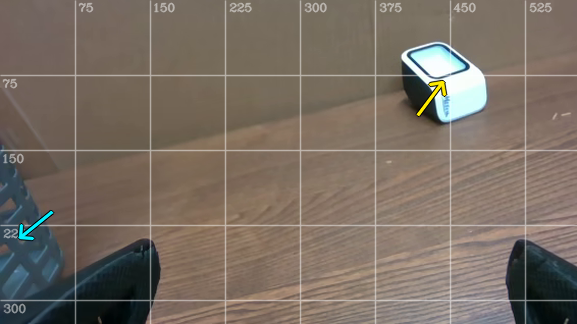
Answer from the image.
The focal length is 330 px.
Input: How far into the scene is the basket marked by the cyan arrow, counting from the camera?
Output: about 10.4 inches
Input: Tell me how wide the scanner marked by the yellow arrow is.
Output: about 4.6 inches
